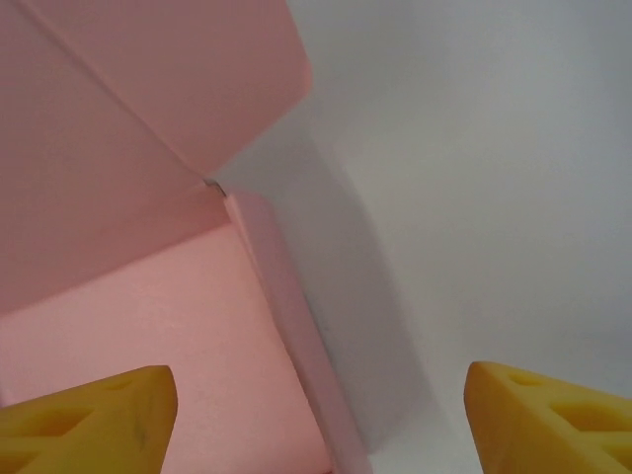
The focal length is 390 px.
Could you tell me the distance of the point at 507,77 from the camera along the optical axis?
0.400 feet

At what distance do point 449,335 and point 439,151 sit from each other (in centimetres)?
6.1

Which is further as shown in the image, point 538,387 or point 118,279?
point 118,279

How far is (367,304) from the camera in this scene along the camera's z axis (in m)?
0.131

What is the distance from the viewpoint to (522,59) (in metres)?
0.121

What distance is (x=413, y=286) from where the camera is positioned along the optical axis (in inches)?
5.09

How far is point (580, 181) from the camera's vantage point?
0.399 feet

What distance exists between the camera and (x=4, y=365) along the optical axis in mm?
148

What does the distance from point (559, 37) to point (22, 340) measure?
8.54 inches

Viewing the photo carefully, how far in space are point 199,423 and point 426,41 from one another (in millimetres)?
154

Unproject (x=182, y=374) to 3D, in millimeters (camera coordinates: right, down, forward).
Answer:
(-50, 51, 140)

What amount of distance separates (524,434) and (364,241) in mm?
73

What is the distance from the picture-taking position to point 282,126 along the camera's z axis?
5.14 inches

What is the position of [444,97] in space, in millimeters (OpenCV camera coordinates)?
(41, -45, 124)

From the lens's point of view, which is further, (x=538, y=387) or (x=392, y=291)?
(x=392, y=291)

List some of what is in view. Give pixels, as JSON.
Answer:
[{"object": "low side wall", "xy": [285, 327]}]

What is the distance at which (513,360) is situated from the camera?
127 mm

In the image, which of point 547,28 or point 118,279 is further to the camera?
point 118,279
